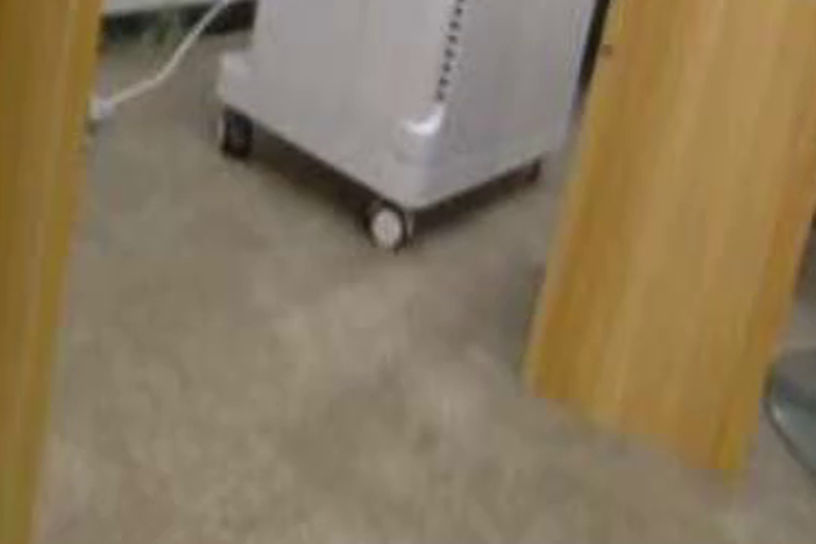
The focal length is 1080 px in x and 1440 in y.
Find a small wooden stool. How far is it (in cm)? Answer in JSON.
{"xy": [735, 18], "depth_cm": 89.7}
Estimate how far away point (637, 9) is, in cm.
92.0
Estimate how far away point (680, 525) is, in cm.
87.1
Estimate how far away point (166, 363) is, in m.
0.830
